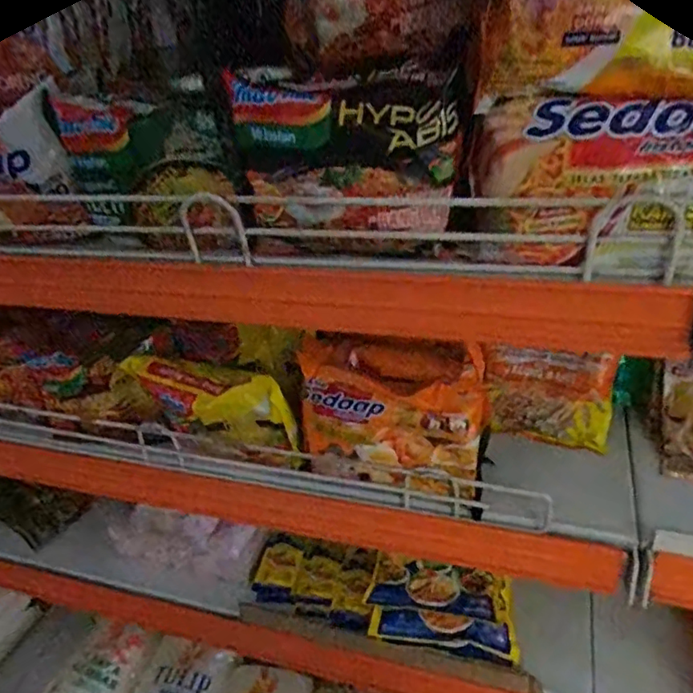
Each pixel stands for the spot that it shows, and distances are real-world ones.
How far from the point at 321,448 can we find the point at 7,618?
3.112 ft

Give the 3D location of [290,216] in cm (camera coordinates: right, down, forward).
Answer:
(-3.2, -7.5, 33.5)

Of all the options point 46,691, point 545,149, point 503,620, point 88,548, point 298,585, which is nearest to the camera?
point 545,149

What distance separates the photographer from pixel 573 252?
30.0 centimetres

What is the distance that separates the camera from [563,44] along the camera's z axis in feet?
0.842

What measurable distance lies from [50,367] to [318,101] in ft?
1.219

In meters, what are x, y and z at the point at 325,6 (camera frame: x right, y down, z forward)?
(-0.012, -0.200, 0.341)

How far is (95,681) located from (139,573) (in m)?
0.390

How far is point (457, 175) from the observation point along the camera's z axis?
0.306 m

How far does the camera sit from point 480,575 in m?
0.587

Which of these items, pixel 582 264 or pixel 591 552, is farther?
pixel 591 552

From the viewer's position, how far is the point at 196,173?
0.353m

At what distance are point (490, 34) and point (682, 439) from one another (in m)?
0.341

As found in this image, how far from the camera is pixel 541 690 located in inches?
21.66

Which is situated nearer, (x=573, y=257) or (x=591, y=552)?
(x=573, y=257)

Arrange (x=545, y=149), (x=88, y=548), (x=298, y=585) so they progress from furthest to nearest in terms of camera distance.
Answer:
(x=88, y=548) > (x=298, y=585) > (x=545, y=149)

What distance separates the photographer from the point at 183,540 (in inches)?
26.85

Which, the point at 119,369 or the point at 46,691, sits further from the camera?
the point at 46,691

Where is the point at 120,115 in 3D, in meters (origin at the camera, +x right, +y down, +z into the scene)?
(-0.128, -0.131, 0.330)

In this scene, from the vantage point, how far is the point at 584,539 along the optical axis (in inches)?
15.98

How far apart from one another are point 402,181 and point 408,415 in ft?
0.558

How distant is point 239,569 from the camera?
2.283 feet

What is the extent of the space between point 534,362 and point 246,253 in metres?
0.253
